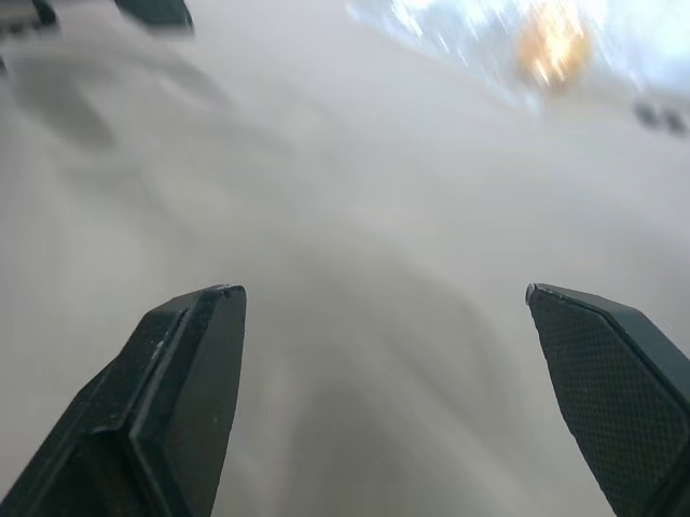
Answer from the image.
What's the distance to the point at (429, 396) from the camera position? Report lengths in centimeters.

12.7 cm

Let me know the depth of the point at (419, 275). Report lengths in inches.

6.6 in

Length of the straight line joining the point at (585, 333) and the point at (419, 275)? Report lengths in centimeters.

9.2 cm

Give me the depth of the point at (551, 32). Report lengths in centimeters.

40.2 cm

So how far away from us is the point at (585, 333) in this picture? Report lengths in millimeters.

77 mm

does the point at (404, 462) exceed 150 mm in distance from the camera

no

